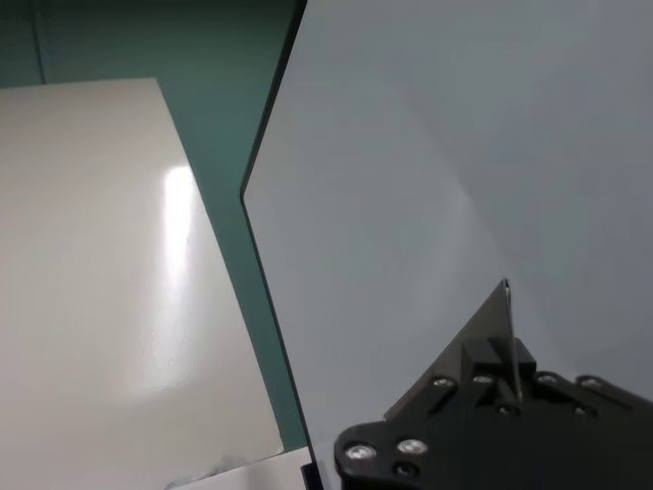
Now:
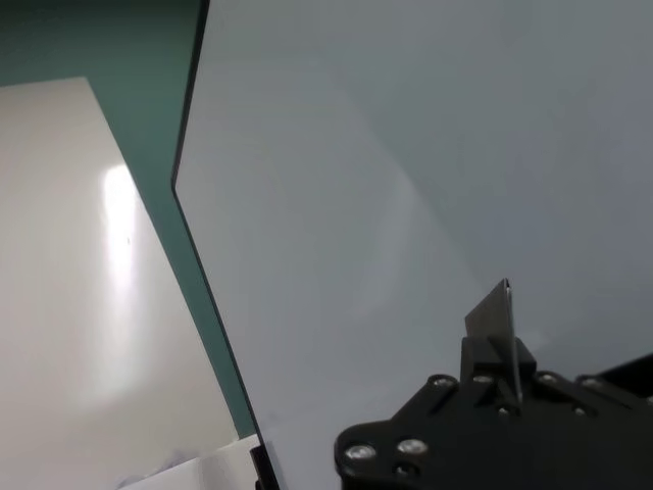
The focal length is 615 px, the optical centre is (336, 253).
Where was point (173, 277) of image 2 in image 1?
[228, 280]
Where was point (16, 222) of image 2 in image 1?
[82, 215]
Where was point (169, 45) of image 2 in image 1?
[237, 50]
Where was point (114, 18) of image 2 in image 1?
[185, 21]
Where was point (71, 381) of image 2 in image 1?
[125, 376]
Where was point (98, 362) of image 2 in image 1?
[152, 360]
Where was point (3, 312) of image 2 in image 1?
[65, 304]
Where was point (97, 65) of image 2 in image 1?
[166, 67]
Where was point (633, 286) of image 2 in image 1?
out of view
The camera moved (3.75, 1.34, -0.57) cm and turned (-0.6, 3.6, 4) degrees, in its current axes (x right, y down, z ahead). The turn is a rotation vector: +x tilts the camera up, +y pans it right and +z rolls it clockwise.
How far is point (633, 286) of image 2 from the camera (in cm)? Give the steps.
Match in image 1: out of view, so can't triangulate
Depth by eye ≈ 25.7 cm
